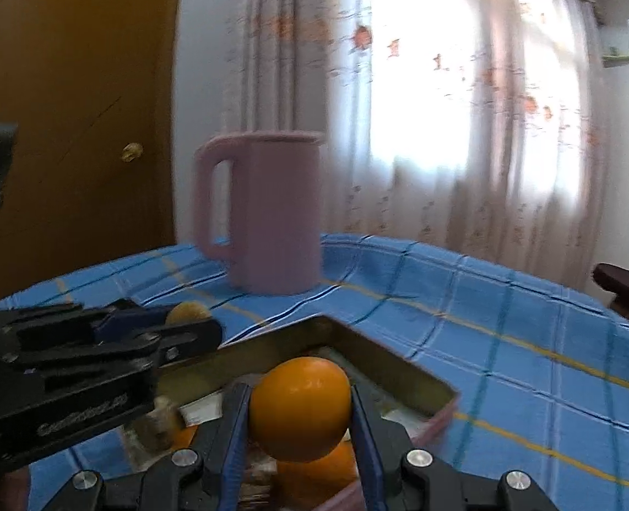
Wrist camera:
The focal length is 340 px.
depth to the spot at (352, 126) = 107.6 cm
direct distance the spot at (352, 126)–the spot at (443, 340) = 89.7 cm
depth reading for the spot at (303, 321) = 28.8 cm
the spot at (149, 205) z-depth = 99.8 cm
closer to camera (the spot at (553, 469) vs the spot at (379, 414)) = the spot at (379, 414)
the spot at (570, 436) distance from lens = 19.6 cm
the spot at (443, 340) camera range = 34.8 cm
